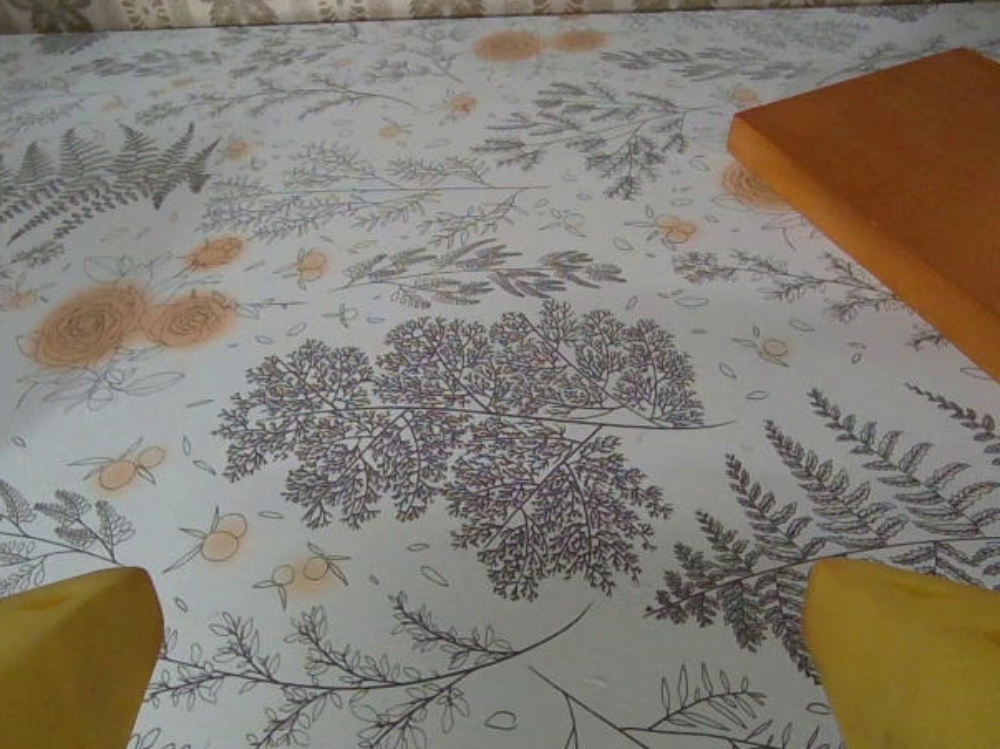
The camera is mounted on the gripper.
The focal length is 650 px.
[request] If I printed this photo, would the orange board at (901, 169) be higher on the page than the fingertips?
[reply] yes
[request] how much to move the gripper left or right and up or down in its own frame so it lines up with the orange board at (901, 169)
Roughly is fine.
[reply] 16 cm to the right, 3 cm up
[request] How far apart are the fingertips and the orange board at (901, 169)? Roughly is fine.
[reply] approx 24 cm
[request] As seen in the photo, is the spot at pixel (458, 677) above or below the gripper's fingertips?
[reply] below
